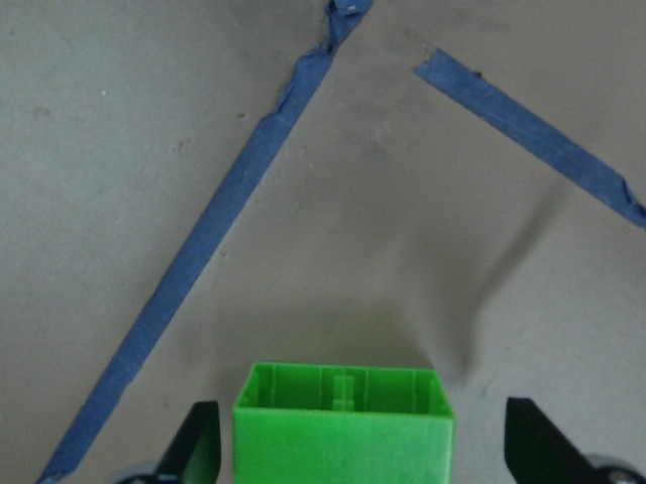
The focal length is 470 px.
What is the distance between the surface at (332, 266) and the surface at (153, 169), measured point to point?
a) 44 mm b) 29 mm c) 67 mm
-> c)
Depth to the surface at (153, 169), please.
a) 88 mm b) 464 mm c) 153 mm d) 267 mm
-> c)
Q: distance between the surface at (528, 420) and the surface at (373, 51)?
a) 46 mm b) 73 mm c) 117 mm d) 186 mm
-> c)
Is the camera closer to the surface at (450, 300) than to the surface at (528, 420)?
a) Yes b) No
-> b)
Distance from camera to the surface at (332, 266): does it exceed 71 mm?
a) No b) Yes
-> b)
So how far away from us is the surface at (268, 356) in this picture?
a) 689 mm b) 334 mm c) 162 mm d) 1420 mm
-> c)
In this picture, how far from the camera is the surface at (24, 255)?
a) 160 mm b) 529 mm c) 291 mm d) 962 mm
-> a)
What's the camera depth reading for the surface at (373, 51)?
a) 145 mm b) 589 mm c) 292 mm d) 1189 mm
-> a)
